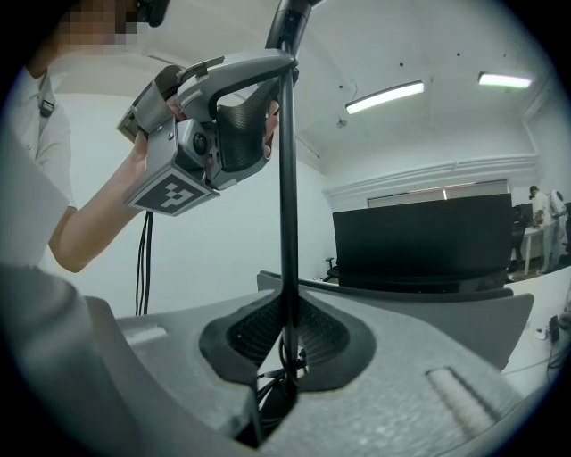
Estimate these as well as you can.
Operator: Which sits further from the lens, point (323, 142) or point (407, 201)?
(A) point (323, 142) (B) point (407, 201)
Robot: A
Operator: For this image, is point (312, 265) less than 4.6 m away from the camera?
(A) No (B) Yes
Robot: B
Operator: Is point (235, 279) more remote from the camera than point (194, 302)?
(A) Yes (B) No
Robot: A
